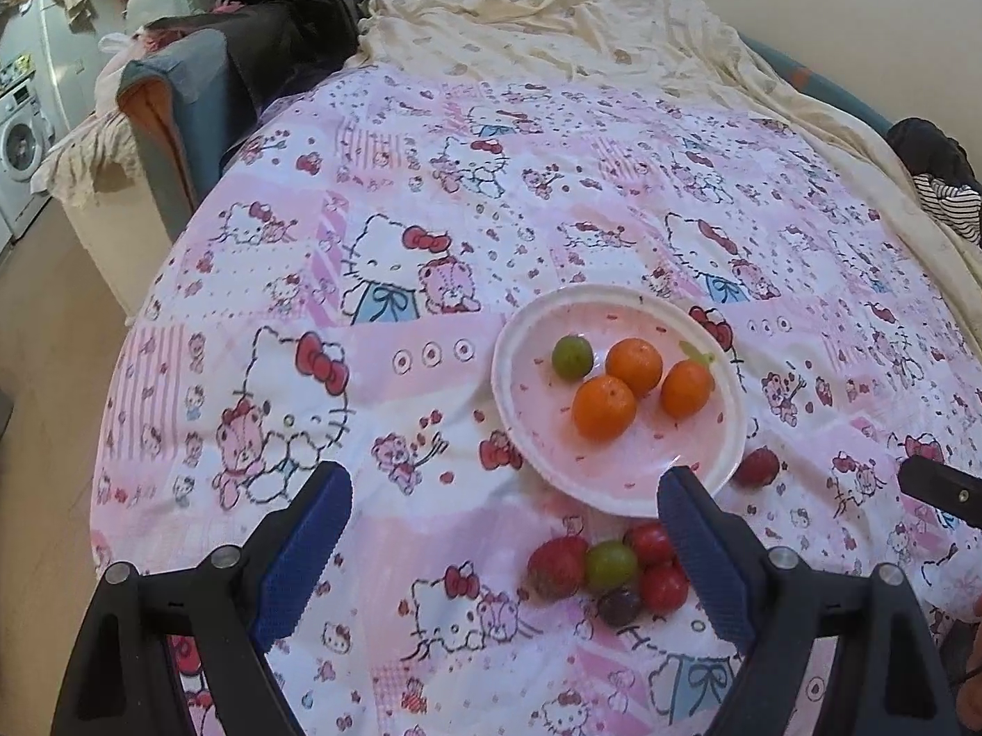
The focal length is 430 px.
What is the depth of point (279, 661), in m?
0.163
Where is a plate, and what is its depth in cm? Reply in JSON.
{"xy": [614, 476], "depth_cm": 27.5}
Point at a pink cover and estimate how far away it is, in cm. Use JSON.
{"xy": [429, 207], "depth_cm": 40.5}
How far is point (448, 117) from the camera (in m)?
0.557
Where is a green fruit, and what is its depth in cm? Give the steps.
Position in the image: (571, 357)
Endpoints: (557, 373), (588, 342)
Size in the image = √((588 - 557)² + (373 - 342)²) = 44 px
Real size ≈ 3.2 cm
Depth = focal length · real size / size in the image = 430 · 3.2 / 44 = 31.3 cm
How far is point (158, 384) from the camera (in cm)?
23.4
